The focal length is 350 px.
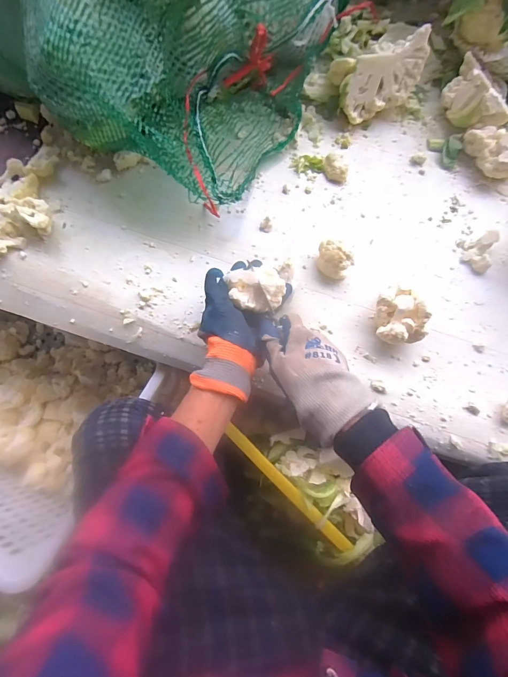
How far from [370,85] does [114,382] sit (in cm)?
74.4

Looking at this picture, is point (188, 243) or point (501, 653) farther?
point (188, 243)

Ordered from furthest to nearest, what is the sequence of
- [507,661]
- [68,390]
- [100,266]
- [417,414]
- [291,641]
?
[68,390], [100,266], [417,414], [291,641], [507,661]

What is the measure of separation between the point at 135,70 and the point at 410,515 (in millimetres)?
525

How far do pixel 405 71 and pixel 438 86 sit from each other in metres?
0.107

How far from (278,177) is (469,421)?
1.440 feet

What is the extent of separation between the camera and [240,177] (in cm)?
53.0

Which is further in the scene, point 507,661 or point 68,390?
point 68,390

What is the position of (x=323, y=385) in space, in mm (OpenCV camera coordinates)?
(67, 45, 337)

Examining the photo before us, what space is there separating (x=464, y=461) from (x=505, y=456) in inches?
1.87

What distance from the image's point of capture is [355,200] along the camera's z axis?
0.530 m

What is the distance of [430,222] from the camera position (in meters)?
0.522

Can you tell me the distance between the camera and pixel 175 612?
0.891 feet

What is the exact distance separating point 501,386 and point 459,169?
1.098 feet

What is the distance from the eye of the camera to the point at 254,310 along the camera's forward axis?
0.431 meters

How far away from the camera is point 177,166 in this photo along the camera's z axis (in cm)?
45.1

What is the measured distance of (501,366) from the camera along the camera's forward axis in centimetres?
47.4

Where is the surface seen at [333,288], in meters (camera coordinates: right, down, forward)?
(0.114, -0.071, 0.500)

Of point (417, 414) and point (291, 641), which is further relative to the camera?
point (417, 414)

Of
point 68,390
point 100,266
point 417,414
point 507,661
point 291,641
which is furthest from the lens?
point 68,390

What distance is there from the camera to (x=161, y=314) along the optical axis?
0.498 meters

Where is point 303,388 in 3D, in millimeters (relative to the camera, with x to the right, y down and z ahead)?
(49, 49, 344)

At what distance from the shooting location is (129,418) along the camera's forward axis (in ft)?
1.280
